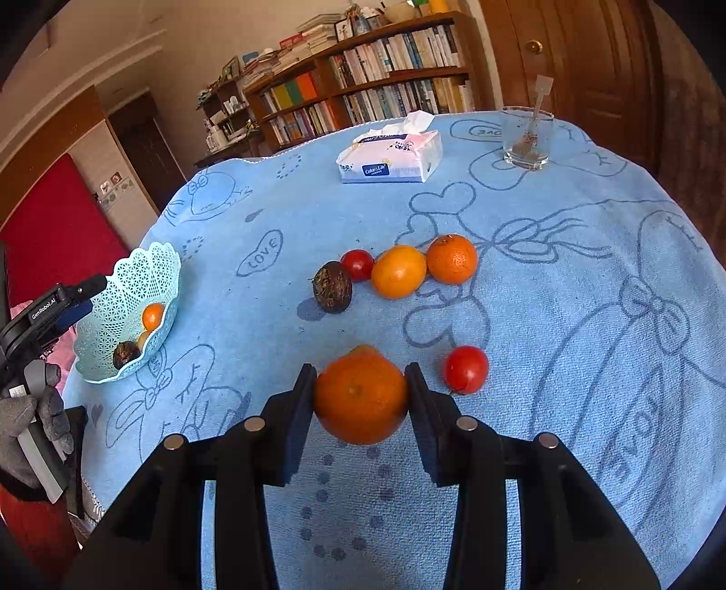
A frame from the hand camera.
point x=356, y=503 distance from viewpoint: 11.9 centimetres
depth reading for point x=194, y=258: 37.6 centimetres
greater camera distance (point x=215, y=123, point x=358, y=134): point x=215, y=123
